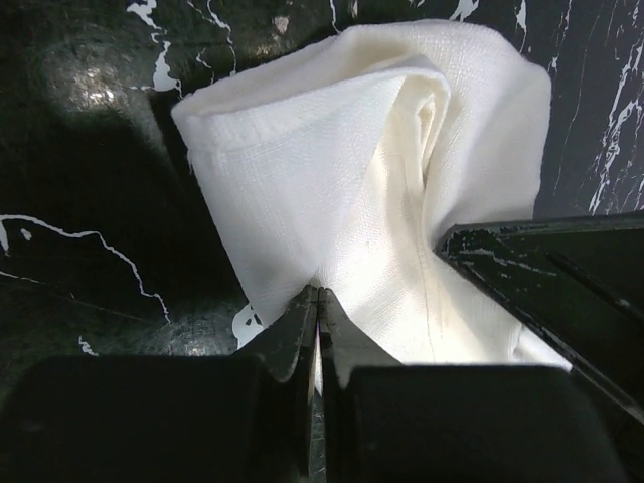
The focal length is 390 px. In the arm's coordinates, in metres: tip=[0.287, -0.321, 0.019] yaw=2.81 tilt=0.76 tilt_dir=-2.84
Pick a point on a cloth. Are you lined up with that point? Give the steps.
Cloth: pixel (338, 155)
Where the gripper would land if lowered vertically: (305, 286)
Gap right in the picture ~ -0.001 m
Gap up in the picture ~ 0.055 m
Picture right, in the arm's axes = (cos(yaw), sin(yaw)) = (cos(2.81), sin(2.81)) = (-0.946, 0.326)
Picture up, in the arm's axes = (-sin(yaw), cos(yaw)) = (-0.326, -0.946)
Move = gap right * picture right + gap up * picture up = -0.001 * (-0.946, 0.326) + 0.055 * (-0.326, -0.946) = (-0.017, -0.052) m
Target = tip + move = (0.287, -0.321) + (-0.017, -0.052) = (0.270, -0.373) m
Length of the move = sqrt((-0.017)**2 + (-0.052)**2) = 0.055 m
Lined up (within 0.02 m)? 0.055 >= 0.02, so no
